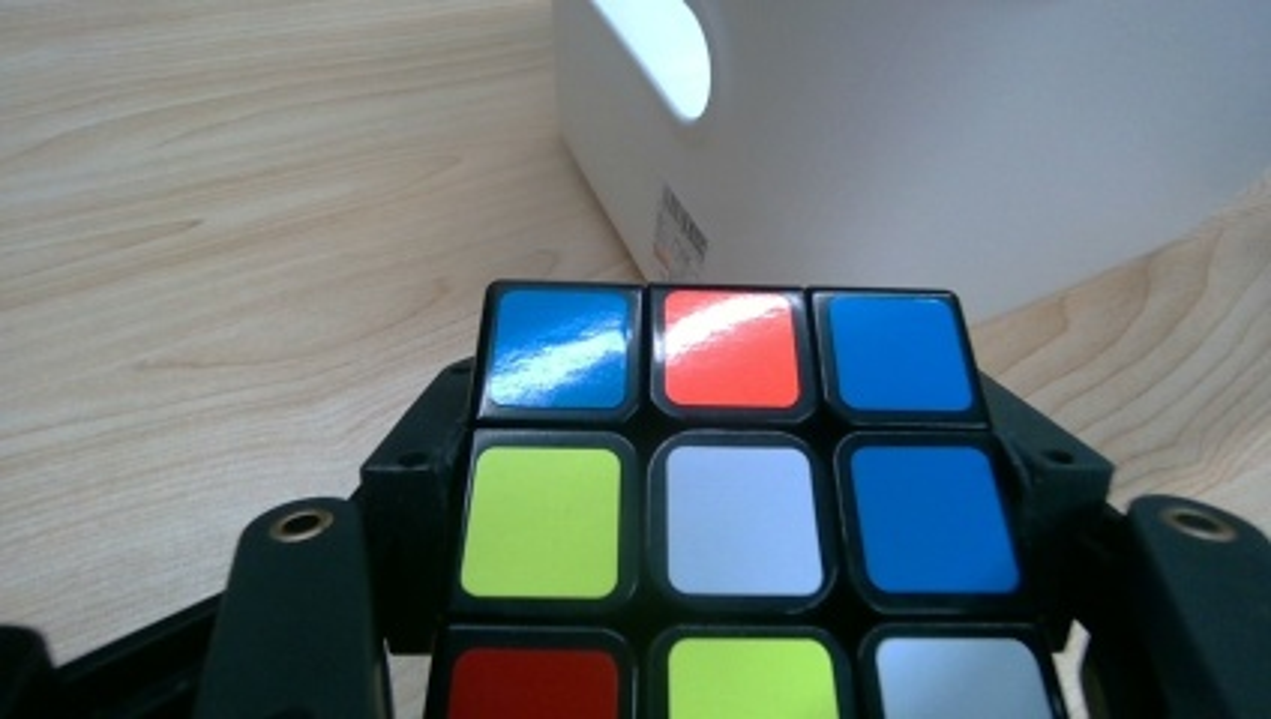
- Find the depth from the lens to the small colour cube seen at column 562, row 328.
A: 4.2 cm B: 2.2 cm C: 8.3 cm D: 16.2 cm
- C: 8.3 cm
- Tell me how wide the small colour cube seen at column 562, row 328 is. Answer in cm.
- 1.9 cm.
